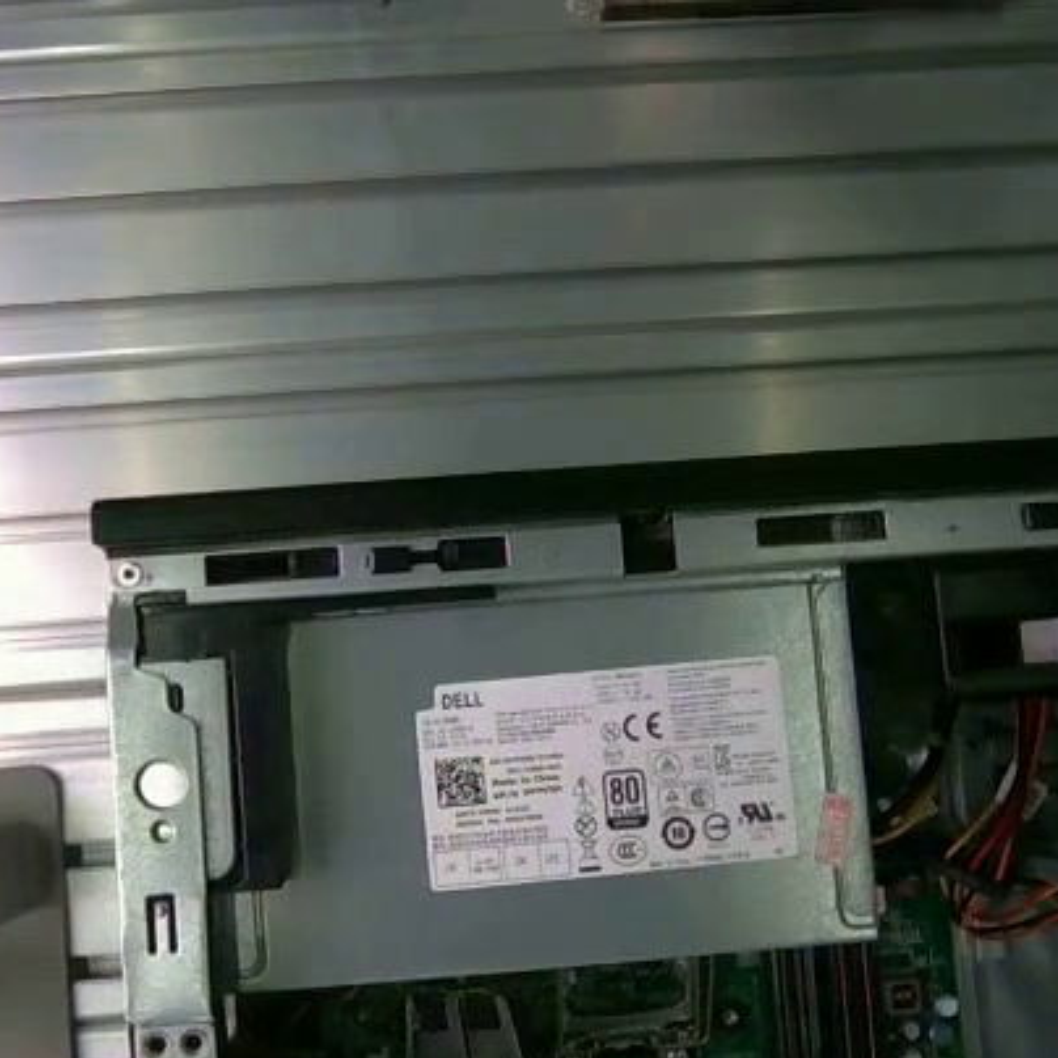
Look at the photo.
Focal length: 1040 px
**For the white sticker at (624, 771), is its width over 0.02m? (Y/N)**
Y.

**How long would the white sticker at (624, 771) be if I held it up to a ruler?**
0.077m.

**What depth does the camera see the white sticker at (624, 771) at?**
0.215m.

